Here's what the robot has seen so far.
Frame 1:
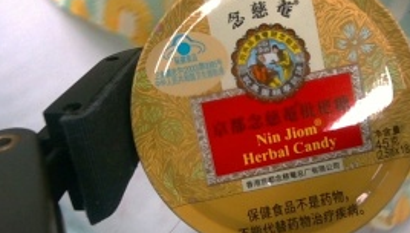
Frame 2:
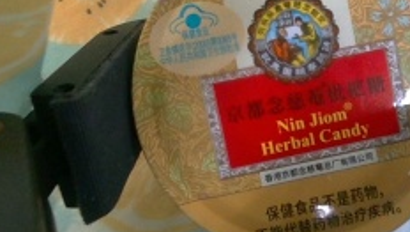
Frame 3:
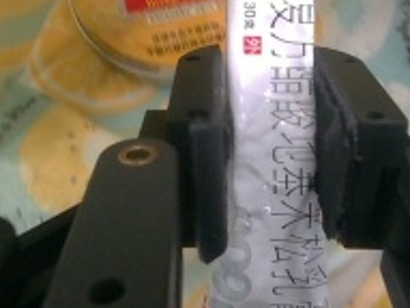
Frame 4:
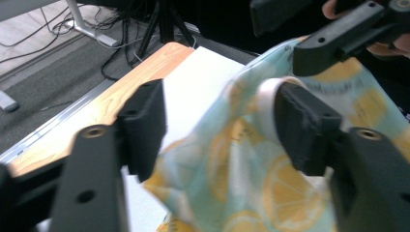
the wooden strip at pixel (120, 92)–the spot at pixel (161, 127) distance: 0.42 m
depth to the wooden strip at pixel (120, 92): 0.48 m
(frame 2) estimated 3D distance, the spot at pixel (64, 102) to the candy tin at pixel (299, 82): 0.04 m
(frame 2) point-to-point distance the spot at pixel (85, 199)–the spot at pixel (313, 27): 0.05 m
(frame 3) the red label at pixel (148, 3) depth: 0.16 m
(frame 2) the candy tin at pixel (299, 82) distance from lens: 0.07 m
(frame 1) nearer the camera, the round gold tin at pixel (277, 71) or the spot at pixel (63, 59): the round gold tin at pixel (277, 71)
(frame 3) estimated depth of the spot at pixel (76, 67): 0.17 m
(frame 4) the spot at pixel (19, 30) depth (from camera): 1.55 m
